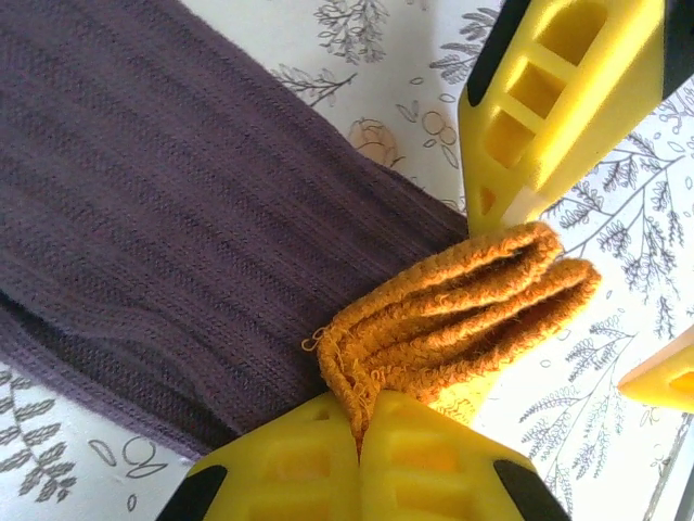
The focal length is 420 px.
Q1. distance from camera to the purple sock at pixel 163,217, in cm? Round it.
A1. 9 centimetres

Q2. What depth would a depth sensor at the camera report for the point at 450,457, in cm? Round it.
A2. 7 centimetres

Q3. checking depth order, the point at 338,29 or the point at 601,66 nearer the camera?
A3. the point at 601,66

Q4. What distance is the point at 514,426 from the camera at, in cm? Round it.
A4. 13 centimetres

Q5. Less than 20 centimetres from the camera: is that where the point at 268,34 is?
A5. yes

